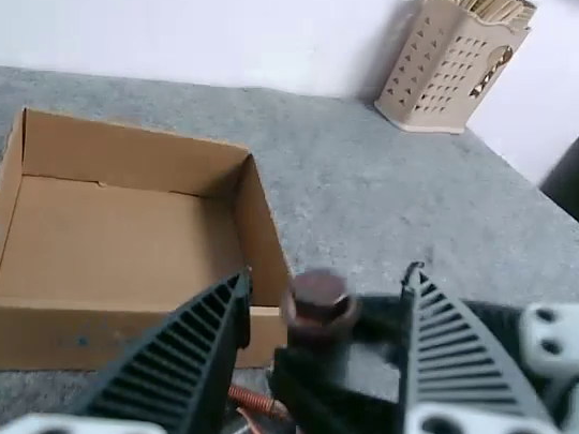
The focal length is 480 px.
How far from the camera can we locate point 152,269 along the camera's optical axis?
30.4 centimetres

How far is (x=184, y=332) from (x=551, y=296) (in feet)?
1.48

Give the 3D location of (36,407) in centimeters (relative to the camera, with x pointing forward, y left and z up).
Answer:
(22.3, 11.6, -8.8)

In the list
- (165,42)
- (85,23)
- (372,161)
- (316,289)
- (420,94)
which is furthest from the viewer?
(420,94)

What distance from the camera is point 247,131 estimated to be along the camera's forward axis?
477mm

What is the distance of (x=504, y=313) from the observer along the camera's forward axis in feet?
0.45

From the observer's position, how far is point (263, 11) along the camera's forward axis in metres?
0.49

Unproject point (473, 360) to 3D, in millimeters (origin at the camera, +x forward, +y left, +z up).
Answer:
(89, -33, -26)

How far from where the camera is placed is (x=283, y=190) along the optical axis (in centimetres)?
42.6

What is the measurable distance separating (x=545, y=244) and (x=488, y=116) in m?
0.35

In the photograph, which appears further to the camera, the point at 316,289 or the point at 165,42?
the point at 165,42

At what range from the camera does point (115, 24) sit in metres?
0.43

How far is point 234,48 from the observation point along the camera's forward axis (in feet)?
1.66

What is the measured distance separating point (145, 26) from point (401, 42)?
1.084 feet

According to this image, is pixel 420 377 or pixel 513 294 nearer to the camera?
pixel 420 377

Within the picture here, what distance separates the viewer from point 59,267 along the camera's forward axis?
0.915 feet

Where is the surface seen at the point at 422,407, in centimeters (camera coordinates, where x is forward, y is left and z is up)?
(7.7, -2.1, -3.0)

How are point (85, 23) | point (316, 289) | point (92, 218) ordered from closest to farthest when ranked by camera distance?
point (316, 289), point (92, 218), point (85, 23)

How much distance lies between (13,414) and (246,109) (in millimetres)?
364

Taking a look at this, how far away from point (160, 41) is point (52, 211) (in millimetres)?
227

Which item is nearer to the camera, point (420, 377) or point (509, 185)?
point (420, 377)

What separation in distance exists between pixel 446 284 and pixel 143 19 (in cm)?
35.7

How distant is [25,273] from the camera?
0.876 ft
